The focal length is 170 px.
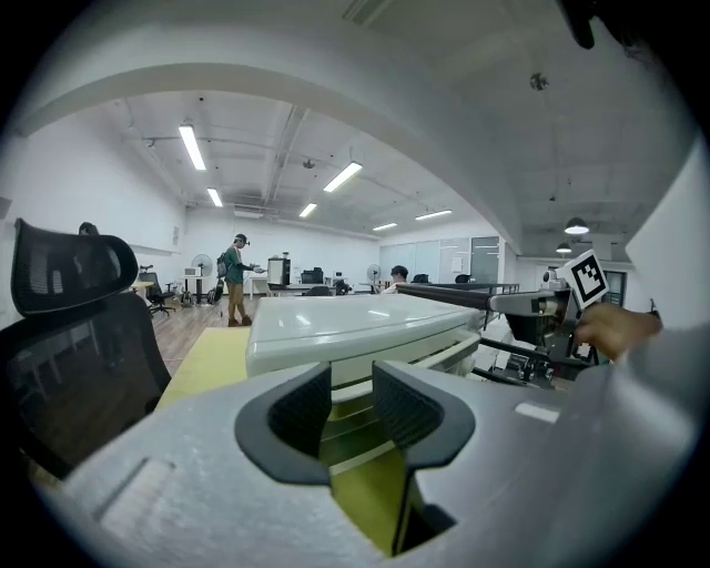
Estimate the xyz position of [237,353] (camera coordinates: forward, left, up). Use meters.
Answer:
(0.569, 0.474, -0.290)

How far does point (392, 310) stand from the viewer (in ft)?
1.030

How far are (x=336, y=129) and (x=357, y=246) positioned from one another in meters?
4.258

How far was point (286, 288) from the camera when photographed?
2621mm

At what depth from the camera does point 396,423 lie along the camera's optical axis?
7.3cm

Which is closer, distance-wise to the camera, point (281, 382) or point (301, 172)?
point (281, 382)

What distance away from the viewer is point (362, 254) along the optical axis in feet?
20.981

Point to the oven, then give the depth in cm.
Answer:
(356, 327), 20.9 cm

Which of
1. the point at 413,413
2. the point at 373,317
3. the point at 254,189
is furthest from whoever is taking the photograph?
the point at 254,189

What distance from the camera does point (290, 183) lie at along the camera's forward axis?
4270 millimetres

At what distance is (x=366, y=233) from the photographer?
6423 millimetres

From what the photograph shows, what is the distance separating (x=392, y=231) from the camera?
6.351 metres

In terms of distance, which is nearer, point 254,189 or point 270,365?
point 270,365

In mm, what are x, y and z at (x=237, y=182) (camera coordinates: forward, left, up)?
(3751, 3295, 2808)

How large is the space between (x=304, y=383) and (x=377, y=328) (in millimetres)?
145

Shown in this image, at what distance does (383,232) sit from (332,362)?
263.18 inches

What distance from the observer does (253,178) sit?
145.70 inches

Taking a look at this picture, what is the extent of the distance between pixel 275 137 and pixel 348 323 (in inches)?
146.84
